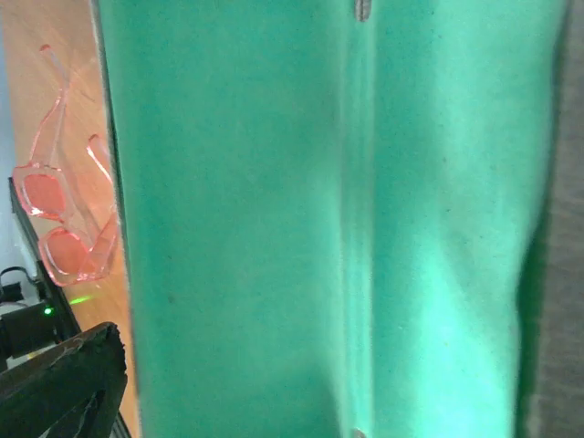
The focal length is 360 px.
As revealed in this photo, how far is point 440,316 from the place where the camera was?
0.109 meters

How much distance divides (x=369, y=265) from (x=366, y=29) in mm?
74

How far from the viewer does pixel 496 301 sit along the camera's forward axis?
0.098 metres

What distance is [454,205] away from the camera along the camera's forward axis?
0.101m

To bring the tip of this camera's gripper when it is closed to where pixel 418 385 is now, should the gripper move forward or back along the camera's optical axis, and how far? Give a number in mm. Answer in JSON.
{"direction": "forward", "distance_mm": 22}

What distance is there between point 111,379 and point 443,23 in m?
0.126

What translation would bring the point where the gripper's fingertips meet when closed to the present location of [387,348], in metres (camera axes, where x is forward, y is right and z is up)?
(0.026, 0.031, -0.012)

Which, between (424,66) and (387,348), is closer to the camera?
(424,66)

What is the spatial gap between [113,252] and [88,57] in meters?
0.159

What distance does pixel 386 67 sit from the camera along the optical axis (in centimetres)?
10.4

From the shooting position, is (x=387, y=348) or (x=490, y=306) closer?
(x=490, y=306)

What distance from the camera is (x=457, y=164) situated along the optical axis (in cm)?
9.8

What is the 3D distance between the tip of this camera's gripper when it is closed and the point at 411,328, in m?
0.043

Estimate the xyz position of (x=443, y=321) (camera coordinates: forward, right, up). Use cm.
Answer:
(10.9, 4.6, -3.2)

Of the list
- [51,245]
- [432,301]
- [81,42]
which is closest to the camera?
[432,301]

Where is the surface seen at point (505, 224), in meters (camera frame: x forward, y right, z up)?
(0.093, 0.056, -0.002)

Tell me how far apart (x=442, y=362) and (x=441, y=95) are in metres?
0.081

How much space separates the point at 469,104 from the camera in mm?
93

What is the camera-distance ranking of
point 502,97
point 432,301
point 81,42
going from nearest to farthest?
point 502,97 < point 432,301 < point 81,42

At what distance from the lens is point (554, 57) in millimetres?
81

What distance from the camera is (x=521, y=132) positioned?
88mm

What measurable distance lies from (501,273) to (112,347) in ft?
0.343

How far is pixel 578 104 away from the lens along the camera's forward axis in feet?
0.259

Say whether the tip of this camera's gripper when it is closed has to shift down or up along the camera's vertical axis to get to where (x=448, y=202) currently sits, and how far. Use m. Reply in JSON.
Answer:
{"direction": "up", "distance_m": 0.037}

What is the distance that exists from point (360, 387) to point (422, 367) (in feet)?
0.091

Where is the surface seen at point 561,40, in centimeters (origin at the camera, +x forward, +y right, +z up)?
(7.9, 6.0, 3.9)
